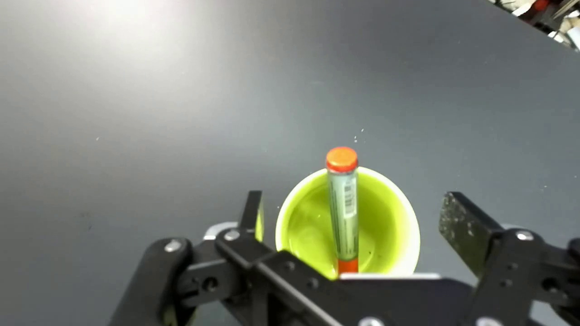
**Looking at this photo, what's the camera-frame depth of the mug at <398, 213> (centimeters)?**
21.0

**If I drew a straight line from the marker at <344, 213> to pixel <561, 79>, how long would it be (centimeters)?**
28.8

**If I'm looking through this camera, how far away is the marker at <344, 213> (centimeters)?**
20.4

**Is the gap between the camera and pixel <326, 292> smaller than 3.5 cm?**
no

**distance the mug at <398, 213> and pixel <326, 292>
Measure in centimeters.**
14.2

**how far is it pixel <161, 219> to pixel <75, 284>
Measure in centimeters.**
8.8

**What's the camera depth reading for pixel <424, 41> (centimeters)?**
33.8

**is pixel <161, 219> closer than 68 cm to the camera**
yes

